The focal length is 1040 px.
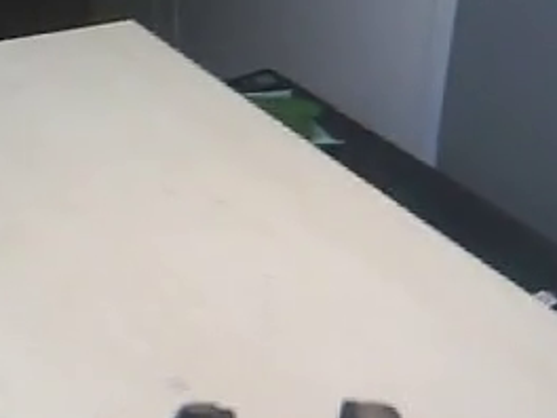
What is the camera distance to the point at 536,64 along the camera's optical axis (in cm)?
94.4

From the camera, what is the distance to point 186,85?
76.0 centimetres

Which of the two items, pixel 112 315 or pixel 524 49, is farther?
pixel 524 49

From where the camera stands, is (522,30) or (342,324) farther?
(522,30)

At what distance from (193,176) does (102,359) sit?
18.3 cm

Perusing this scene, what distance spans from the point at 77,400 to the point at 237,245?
5.82 inches

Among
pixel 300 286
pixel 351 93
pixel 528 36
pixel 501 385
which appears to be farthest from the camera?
pixel 351 93

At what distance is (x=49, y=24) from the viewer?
6.072 feet

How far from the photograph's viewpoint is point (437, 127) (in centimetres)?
110.4

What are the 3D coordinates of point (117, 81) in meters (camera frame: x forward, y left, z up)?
(0.759, 0.118, 0.093)

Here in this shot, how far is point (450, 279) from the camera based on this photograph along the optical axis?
0.562 meters

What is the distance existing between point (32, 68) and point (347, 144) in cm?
45.0

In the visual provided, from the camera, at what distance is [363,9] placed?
3.859ft

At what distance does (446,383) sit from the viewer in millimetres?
487

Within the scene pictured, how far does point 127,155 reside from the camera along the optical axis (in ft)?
2.168

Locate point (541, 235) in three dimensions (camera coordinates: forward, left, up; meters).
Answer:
(0.986, -0.250, -0.025)

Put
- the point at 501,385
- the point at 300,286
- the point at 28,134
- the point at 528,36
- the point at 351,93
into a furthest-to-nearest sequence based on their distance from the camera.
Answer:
the point at 351,93
the point at 528,36
the point at 28,134
the point at 300,286
the point at 501,385

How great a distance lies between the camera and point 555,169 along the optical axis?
958 millimetres

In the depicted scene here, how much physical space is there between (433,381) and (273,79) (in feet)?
2.701

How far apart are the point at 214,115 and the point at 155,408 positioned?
0.995 feet

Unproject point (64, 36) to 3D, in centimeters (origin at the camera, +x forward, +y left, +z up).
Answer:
(82.4, 16.9, 13.6)

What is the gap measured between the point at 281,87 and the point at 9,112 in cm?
58.3
